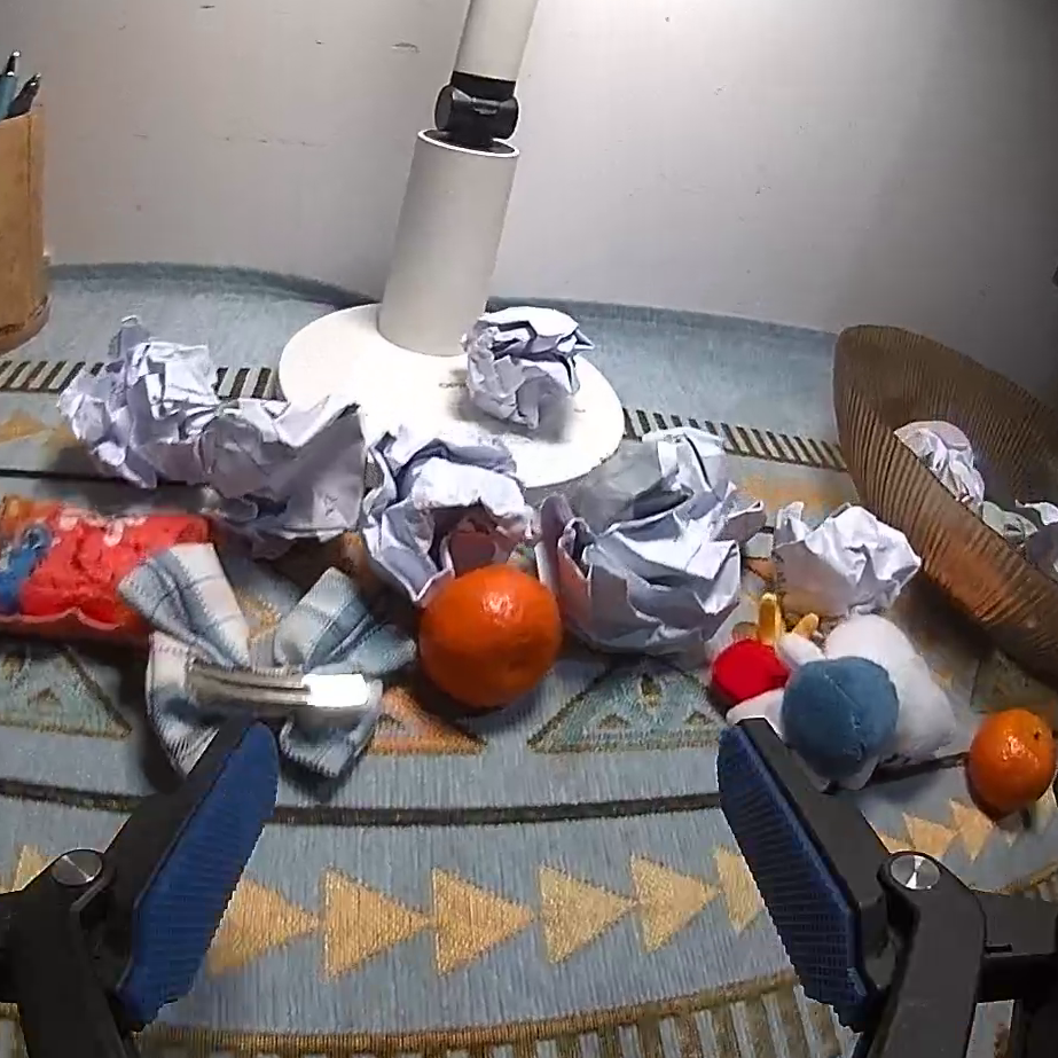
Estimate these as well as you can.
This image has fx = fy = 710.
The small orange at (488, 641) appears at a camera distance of 186 millimeters.
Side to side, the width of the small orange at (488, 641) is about 40 millimeters.
